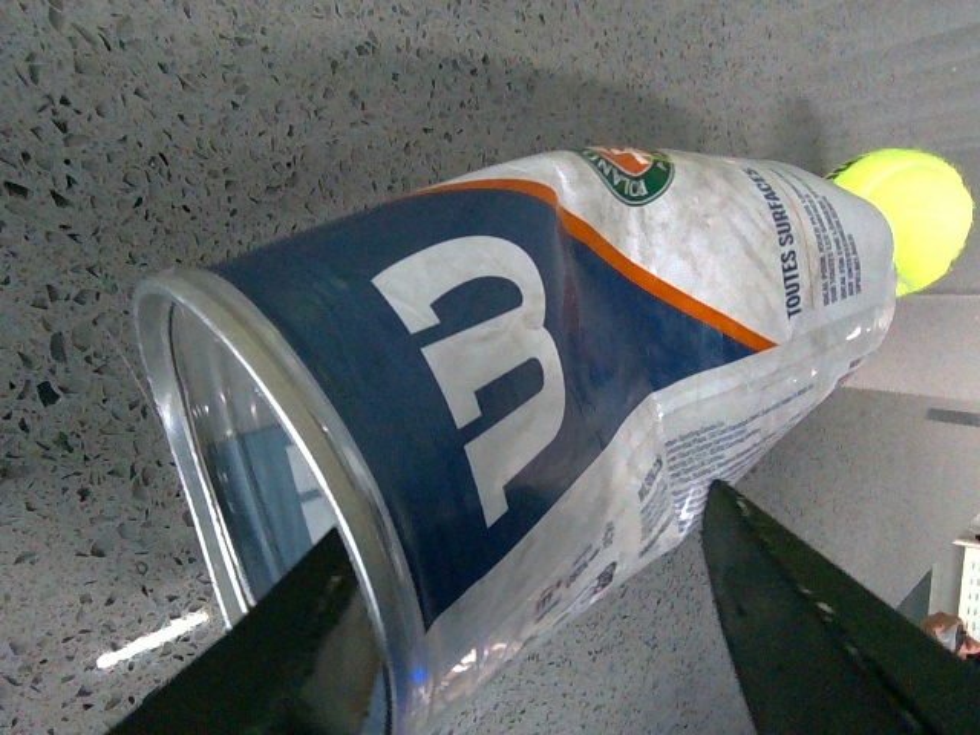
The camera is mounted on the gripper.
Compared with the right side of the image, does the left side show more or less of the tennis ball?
less
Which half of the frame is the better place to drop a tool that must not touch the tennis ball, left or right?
left
